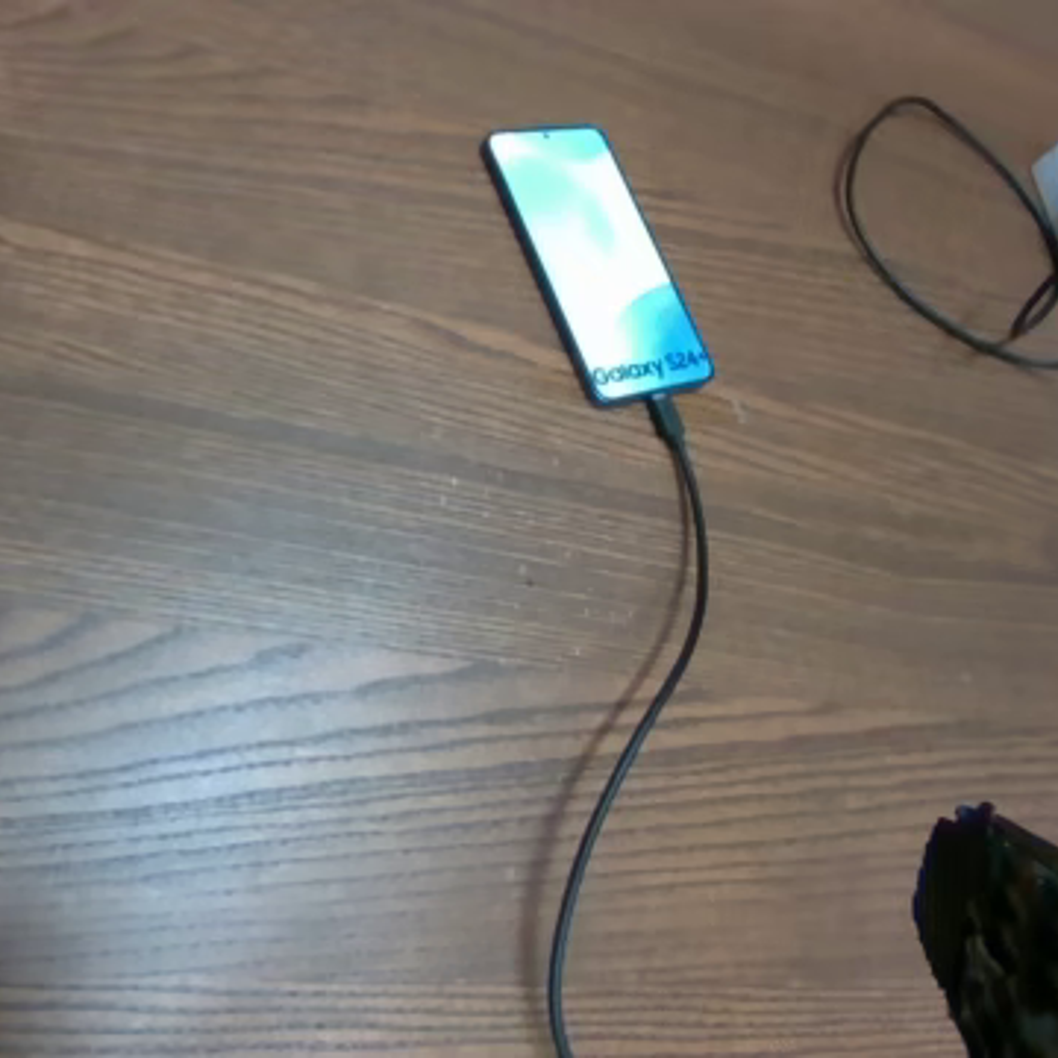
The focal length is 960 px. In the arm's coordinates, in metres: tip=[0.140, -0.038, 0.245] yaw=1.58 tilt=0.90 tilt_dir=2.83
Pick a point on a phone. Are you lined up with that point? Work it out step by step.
Phone: at (627, 324)
Spot straight below the gripper: (133, 895)
Offset right in the image ≈ 0.204 m
Offset up in the image ≈ 0.268 m
Image right, in the arm's axes = (cos(yaw), sin(yaw)) = (cos(1.58), sin(1.58)) = (-0.009, 1.000)
Image up, in the arm's axes = (-sin(yaw), cos(yaw)) = (-1.000, -0.009)
Move = offset right · image right + offset up · image up = 0.204 · (-0.009, 1.000) + 0.268 · (-1.000, -0.009) = (-0.270, 0.202) m
New position = tip + move = (0.140, -0.038) + (-0.270, 0.202) = (-0.130, 0.164) m
Distance to move = √((-0.270)² + 0.202²) = 0.337 m
Lined up (within 0.02 m)? 0.337 ≥ 0.02, so no
